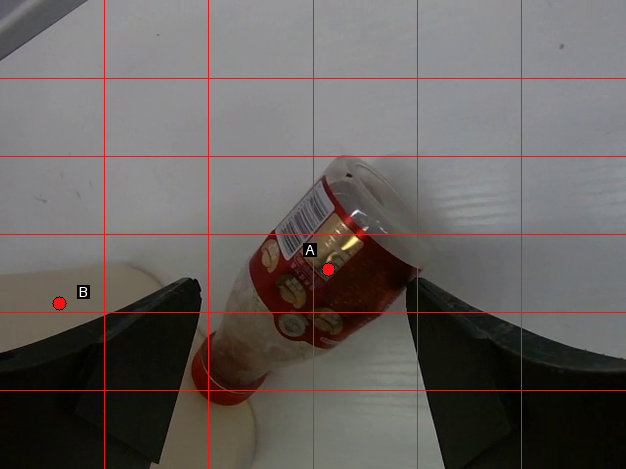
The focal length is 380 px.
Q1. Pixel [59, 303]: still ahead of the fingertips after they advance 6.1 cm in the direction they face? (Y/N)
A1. N

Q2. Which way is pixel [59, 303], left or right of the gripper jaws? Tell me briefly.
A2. For alignment with pixel [59, 303], the direction of travel is left.

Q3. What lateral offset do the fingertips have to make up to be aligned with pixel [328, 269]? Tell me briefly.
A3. The side-to-side move that centers the gripper on pixel [328, 269] is 1.0 cm right.

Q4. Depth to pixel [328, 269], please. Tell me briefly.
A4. Measured from the camera, pixel [328, 269] is 14.2 cm away.

